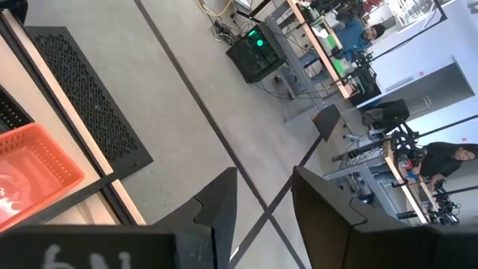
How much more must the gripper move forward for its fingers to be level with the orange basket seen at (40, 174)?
Approximately 24.1 cm.
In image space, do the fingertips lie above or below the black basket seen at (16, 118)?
The fingertips appear below the black basket seen at (16, 118) in the shot.
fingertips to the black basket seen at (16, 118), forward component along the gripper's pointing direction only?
About 25.7 cm.
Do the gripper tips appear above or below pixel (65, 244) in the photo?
In the photo, the gripper tips are above pixel (65, 244).
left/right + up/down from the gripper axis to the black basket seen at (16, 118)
You'd move 36.4 cm to the left and 4.9 cm down.
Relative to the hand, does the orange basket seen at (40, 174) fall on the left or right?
I'm going with left.
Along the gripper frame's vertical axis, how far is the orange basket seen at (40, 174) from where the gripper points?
Go 13.8 cm down.
